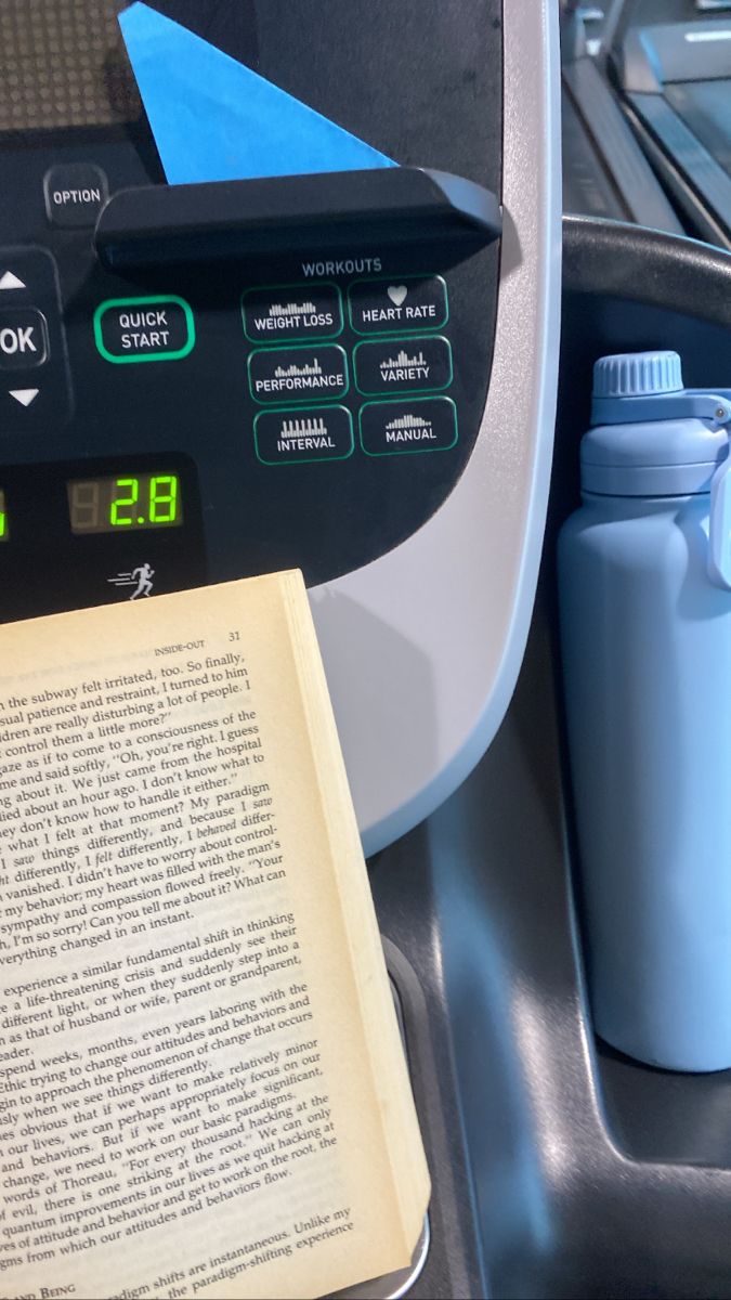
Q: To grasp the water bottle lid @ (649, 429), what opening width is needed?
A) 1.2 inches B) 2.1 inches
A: B
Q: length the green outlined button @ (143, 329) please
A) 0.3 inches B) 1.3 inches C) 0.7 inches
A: B
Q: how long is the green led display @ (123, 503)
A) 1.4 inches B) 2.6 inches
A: A
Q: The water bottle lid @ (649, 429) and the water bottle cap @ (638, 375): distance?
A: 1.0 inches
